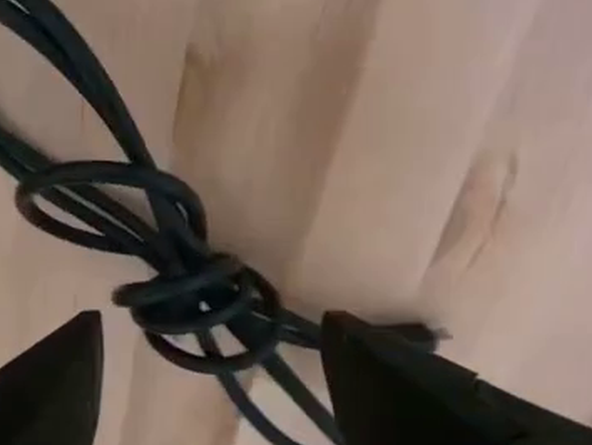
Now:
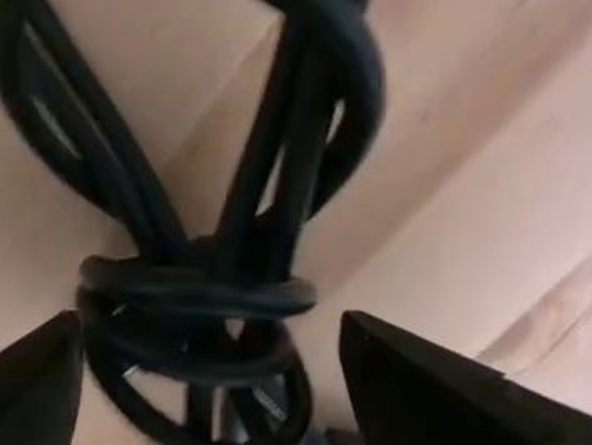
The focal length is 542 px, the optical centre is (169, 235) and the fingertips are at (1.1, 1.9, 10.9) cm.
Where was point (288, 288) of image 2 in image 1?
[218, 264]
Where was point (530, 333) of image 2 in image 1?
[470, 214]
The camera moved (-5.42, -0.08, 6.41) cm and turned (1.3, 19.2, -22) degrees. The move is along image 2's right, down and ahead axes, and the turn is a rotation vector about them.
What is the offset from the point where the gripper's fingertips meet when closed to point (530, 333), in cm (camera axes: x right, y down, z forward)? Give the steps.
Same point in image 1: (470, 214)
Lens distortion: small
With the camera's turn undone = (470, 214) rotated by (-1.3, -19.2, 22) degrees = (253, 297)
Disparity in x = 253 - 530 = -277 px
Pixels from centre = 253 - 169 = 84 px
Depth = (focal length * move right - pixels from centre * move ahead) / disparity = (542 * (-5.42) - 84 * 6.41) / (-277) = (-2937.64 - 538.44) / (-277) = -3476.08 / (-277) = 12.5 cm
Right of the camera = (x - centre x) * depth / focal length = (530 - 169) * 12.5 / 542 = 8.3 cm
Down from the camera = (y - centre y) * depth / focal length = (333 - 235) * 12.5 / 542 = 2.3 cm
From the fingertips = (right, down, depth) - fingertips = (8.3, 2.3, 12.5) - (1.1, 1.9, 10.9) = (7.2, 0.4, 1.6) cm
Between the fingers? no
